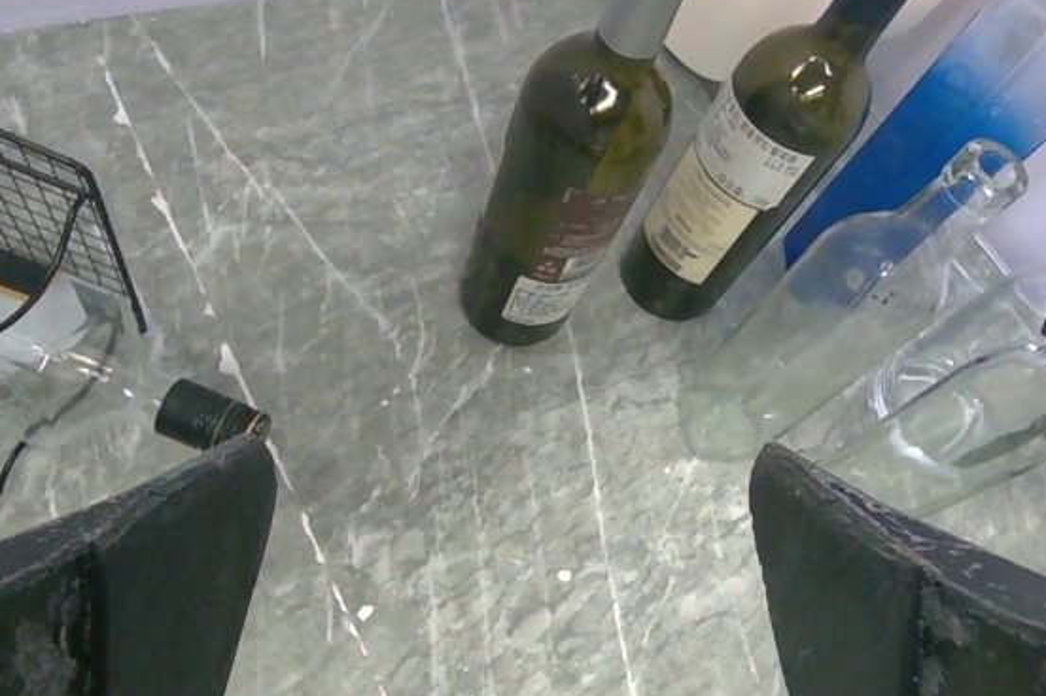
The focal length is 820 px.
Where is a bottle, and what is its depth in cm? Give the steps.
Pixel: (592, 118)
Opposite edges: (521, 93), (665, 138)
Size in the image = sqrt((665 - 521)^2 + (138 - 93)^2) = 151 px
Physical size: about 7.2 cm
Distance from the camera = focal length * physical size / size in the image = 820 * 7.2 / 151 = 39.1 cm
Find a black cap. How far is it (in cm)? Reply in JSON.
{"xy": [201, 418], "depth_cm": 38.7}
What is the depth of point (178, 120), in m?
0.541
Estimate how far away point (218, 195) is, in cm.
52.2
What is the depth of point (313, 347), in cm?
49.1
